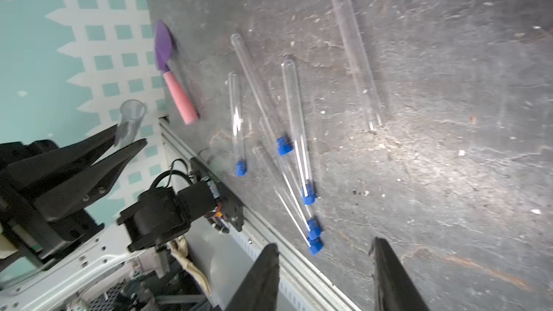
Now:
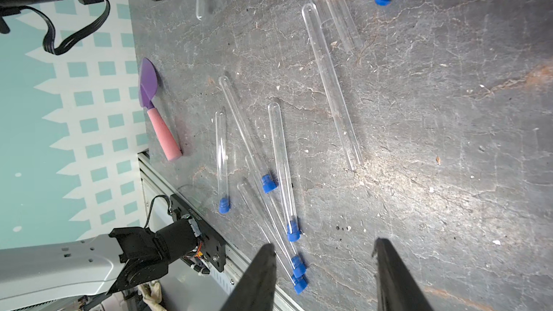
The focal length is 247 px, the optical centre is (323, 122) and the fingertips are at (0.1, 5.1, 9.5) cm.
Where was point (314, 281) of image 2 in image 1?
[330, 244]
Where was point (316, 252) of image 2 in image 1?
[332, 216]
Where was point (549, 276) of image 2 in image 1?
out of view
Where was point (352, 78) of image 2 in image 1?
[375, 27]
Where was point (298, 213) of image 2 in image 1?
[313, 177]
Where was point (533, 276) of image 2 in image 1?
out of view
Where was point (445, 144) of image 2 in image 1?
[483, 101]
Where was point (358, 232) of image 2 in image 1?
[376, 197]
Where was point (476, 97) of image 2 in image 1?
[527, 42]
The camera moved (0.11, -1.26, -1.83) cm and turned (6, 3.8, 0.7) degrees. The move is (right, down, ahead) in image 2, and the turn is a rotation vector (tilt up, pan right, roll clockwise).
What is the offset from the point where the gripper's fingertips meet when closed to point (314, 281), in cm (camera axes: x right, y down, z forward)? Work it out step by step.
Same point in image 1: (330, 244)
Lens distortion: small
Corrected for the turn = (330, 244) rotated by (-6, -3.8, -0.7) degrees = (315, 278)
Shift in y = 278 - 281 = -3 px, too small to triangulate
Estimated depth ≈ 31.6 cm
Right of the camera ≈ -1.1 cm
Down from the camera ≈ 18.9 cm
From the fingertips = (right, down, depth) - fingertips = (-1.1, 18.9, 31.6) - (0.1, 5.1, 9.5) = (-1.2, 13.8, 22.1) cm
Between the fingers? no
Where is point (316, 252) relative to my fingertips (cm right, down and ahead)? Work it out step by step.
Same point in image 1: (332, 216)
Lens distortion: small
Corrected for the turn = (332, 216) rotated by (-6, -3.8, -0.7) degrees = (317, 247)
Shift in y = 247 - 252 = -5 px, too small to triangulate
Estimated depth ≈ 30.4 cm
Right of the camera ≈ -0.9 cm
Down from the camera ≈ 14.9 cm
From the fingertips = (right, down, depth) - fingertips = (-0.9, 14.9, 30.4) - (0.1, 5.1, 9.5) = (-1.0, 9.8, 20.9) cm
Between the fingers? no
